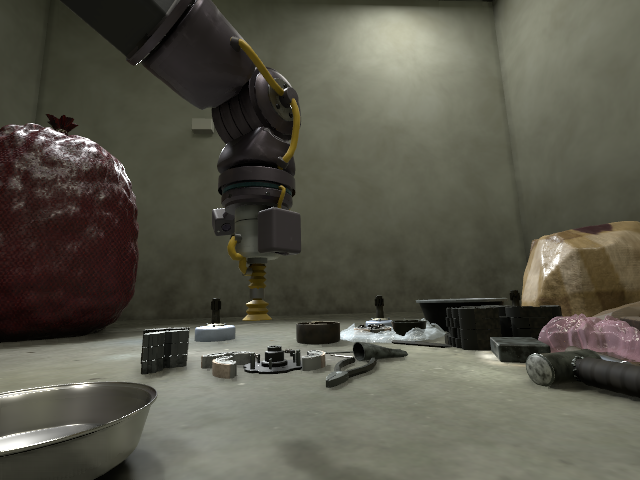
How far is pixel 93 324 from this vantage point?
119.1 cm

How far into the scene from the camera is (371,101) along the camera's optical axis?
2.71 m

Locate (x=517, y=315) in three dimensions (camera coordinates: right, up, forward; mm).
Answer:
(388, -148, 666)

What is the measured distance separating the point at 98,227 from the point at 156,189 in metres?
1.40

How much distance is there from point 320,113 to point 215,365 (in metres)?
2.48

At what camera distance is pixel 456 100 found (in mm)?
2753

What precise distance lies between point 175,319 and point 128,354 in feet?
5.41

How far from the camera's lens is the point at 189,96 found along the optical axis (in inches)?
11.12

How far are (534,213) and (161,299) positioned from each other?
272.1cm

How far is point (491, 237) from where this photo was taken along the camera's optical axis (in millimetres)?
2567

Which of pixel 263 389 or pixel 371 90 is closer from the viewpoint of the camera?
pixel 263 389

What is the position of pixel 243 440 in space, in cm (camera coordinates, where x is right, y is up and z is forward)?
(-5.9, -15.6, 26.3)

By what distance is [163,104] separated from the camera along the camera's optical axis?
2.61 meters

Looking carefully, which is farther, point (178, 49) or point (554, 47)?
point (554, 47)

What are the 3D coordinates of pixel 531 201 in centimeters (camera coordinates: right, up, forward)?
(154.7, 28.2, 248.3)

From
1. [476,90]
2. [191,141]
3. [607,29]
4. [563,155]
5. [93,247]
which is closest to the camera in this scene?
[93,247]

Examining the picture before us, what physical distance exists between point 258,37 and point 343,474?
3152 millimetres

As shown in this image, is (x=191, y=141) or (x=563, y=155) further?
(x=191, y=141)

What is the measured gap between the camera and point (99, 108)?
8.450 ft

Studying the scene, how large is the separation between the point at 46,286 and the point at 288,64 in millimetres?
2349

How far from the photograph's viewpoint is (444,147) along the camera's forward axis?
2675 mm

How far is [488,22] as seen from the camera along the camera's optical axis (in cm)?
289.9

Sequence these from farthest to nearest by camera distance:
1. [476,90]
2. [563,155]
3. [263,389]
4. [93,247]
[476,90], [563,155], [93,247], [263,389]
